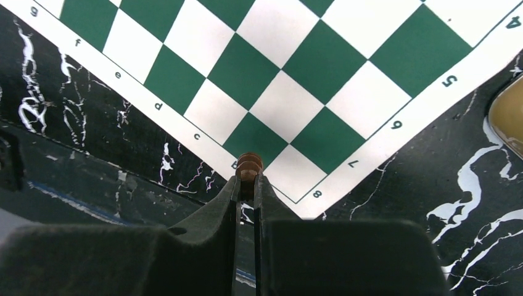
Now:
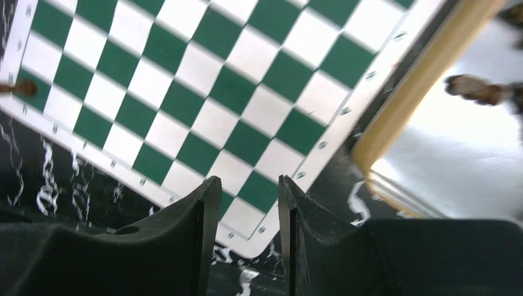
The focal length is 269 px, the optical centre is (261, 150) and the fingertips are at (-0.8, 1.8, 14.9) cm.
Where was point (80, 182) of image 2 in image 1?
[73, 94]
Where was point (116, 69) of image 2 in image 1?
out of view
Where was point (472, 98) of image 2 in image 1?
out of view
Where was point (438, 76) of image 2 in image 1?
out of view
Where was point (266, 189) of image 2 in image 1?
[337, 139]
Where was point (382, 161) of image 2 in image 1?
out of view
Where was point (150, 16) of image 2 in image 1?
out of view
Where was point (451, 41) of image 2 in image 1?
out of view
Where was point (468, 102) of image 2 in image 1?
out of view
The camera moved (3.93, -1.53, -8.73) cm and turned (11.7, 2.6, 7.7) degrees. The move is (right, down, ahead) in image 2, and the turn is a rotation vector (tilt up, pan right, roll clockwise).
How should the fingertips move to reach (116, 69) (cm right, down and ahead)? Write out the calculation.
Match in image 1: out of view, so can't triangulate
Estimated depth ≈ 25.9 cm
Right of the camera ≈ -14.1 cm
Down from the camera ≈ -7.9 cm
Offset = (right, down, depth) − fingertips = (-14.1, -7.9, 25.9) − (-0.8, 1.8, 14.9) = (-13.3, -9.7, 11.0) cm
Between the fingers? no
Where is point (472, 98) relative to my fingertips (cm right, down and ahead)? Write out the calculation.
Match in image 1: out of view, so can't triangulate
Estimated depth ≈ 21.3 cm
Right of the camera ≈ 17.0 cm
Down from the camera ≈ -4.2 cm
Offset = (right, down, depth) − fingertips = (17.0, -4.2, 21.3) − (-0.8, 1.8, 14.9) = (17.8, -6.0, 6.4) cm
Between the fingers? no
